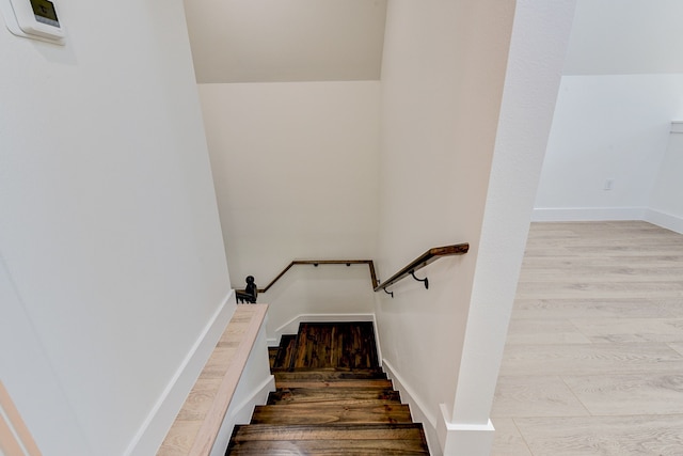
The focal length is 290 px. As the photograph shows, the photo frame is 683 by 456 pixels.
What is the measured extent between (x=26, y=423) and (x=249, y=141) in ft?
9.14

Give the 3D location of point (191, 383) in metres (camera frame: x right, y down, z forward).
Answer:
(-0.66, 0.69, 1.30)

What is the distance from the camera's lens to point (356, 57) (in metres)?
2.62

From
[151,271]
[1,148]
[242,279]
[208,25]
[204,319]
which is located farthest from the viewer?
[242,279]

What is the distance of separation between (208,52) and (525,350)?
3230mm

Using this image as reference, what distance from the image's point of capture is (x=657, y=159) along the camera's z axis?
307 cm

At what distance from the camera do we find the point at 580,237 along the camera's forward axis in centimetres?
294

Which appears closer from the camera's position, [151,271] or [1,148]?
[1,148]

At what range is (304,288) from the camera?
383 cm

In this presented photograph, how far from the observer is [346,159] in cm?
314

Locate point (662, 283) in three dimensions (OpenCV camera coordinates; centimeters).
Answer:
(230, 40, 211)

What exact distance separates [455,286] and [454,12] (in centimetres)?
91

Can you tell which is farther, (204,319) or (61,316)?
(204,319)

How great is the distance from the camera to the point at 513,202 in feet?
2.59

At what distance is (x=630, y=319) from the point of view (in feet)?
5.82

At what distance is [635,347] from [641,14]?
2.74m

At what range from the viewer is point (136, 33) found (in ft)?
3.36

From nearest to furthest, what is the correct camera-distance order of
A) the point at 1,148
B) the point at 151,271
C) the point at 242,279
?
the point at 1,148
the point at 151,271
the point at 242,279

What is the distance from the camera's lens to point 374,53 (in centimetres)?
260

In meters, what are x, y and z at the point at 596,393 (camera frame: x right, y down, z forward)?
(1.16, 0.75, 1.33)

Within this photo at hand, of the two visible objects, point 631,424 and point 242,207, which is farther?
point 242,207

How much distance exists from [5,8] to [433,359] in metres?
1.64

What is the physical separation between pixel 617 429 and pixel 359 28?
289 cm
